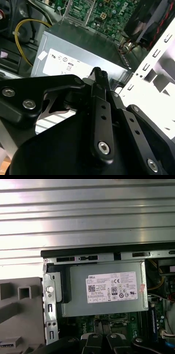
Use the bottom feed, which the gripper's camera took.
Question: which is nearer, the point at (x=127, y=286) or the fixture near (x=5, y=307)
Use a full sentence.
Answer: Comparing the point at (x=127, y=286) and the fixture near (x=5, y=307), the smaller distance from the camera belongs to the point at (x=127, y=286).

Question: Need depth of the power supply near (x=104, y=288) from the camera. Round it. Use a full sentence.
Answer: In camera coordinates, the power supply near (x=104, y=288) has a depth of 22 cm.

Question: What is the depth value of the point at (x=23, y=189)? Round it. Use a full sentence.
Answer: From the viewpoint of this photo, the point at (x=23, y=189) is 39 cm away.

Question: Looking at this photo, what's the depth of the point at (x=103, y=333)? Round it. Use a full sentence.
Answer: Measured from the camera, the point at (x=103, y=333) is 13 cm away.

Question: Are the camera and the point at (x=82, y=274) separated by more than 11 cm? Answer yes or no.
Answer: yes

